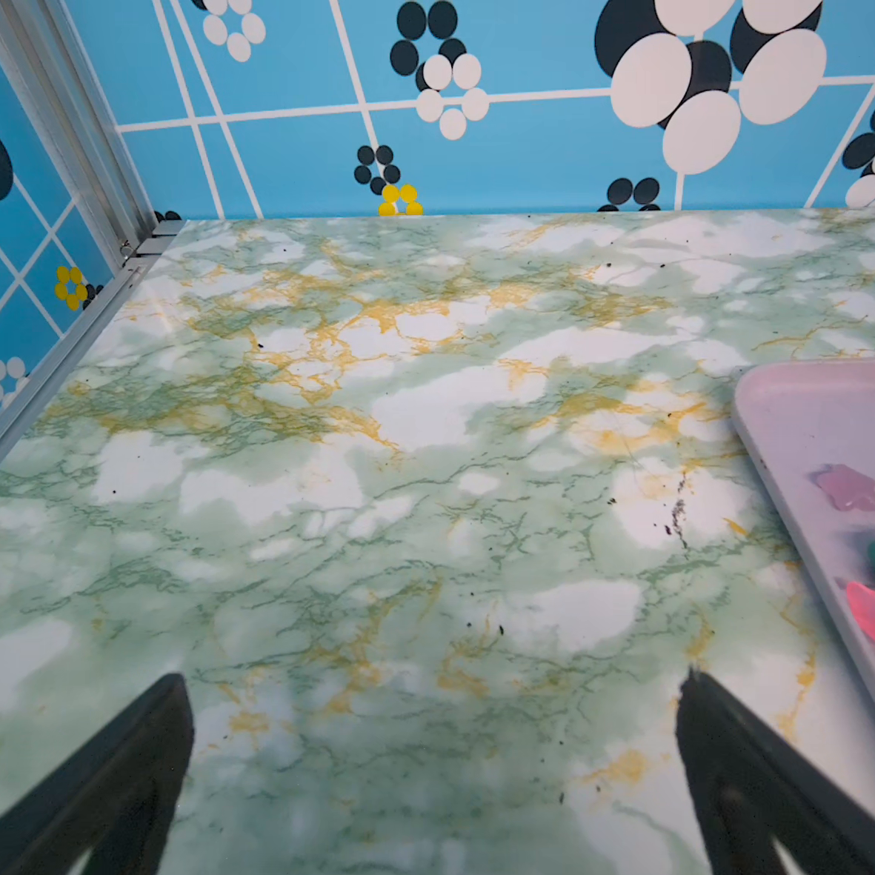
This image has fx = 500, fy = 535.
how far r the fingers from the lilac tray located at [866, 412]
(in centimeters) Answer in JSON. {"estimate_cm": 26.3}
